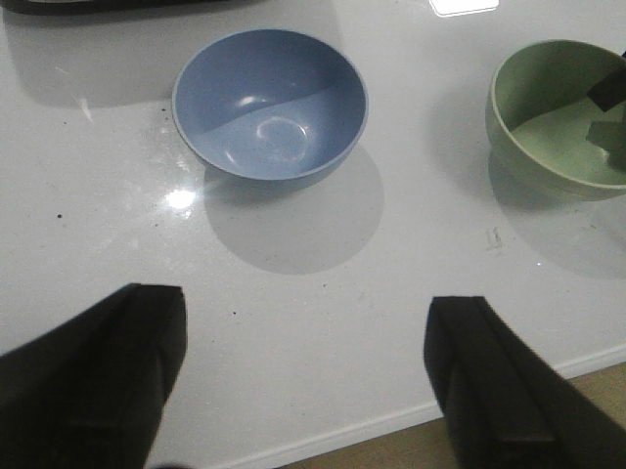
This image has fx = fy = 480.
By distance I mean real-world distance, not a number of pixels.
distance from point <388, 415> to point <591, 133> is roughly 27.6 centimetres
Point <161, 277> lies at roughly 32.4 centimetres from the camera.
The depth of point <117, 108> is 39.0 centimetres.
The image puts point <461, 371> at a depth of 8.7 centimetres.
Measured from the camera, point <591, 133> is 39.0 centimetres away.
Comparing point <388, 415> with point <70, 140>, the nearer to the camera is point <388, 415>.
